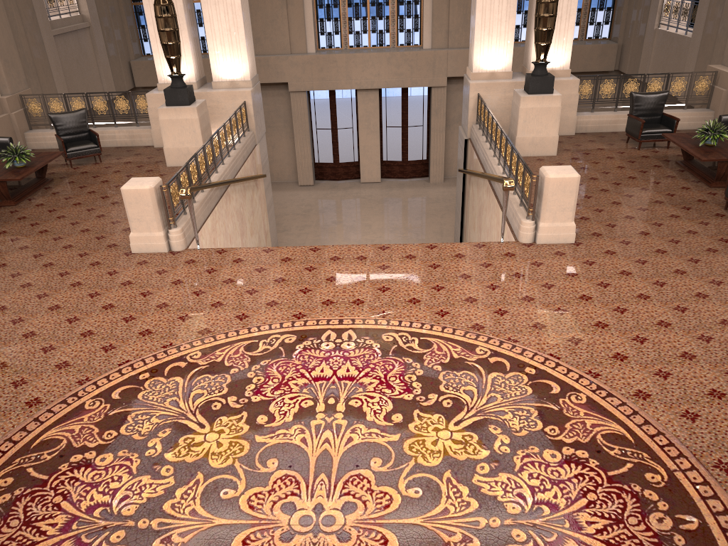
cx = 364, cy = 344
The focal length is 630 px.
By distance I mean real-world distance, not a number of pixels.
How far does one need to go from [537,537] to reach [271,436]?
6.51 feet

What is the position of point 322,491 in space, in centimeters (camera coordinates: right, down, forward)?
(-27, 97, 413)

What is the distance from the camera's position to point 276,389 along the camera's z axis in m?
5.13

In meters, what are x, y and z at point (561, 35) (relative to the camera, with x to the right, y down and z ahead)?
(3.46, -5.43, 11.00)

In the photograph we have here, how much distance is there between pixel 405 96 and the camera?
711 inches

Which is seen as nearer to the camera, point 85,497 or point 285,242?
point 85,497

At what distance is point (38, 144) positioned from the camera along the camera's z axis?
12121 millimetres

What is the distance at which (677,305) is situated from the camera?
605 centimetres

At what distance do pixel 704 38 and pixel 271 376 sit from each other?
12.5 meters

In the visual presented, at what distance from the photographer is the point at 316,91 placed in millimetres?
18118

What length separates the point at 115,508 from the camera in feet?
13.3

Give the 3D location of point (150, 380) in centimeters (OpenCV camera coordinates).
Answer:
(-181, 30, 530)

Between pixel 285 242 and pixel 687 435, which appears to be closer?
pixel 687 435

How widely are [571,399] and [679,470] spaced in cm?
95

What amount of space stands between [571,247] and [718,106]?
21.5ft

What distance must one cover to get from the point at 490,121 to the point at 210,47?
17.2 feet

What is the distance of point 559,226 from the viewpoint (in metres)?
7.30

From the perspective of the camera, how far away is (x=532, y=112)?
33.4ft

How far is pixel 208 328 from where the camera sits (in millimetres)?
6004

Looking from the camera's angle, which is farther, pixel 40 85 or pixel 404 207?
pixel 404 207

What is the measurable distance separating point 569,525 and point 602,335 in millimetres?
2353

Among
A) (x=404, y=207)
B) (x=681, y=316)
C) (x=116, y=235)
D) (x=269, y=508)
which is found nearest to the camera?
(x=269, y=508)

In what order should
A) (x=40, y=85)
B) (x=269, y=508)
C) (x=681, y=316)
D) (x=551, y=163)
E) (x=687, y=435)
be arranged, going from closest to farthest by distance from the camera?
(x=269, y=508) → (x=687, y=435) → (x=681, y=316) → (x=551, y=163) → (x=40, y=85)
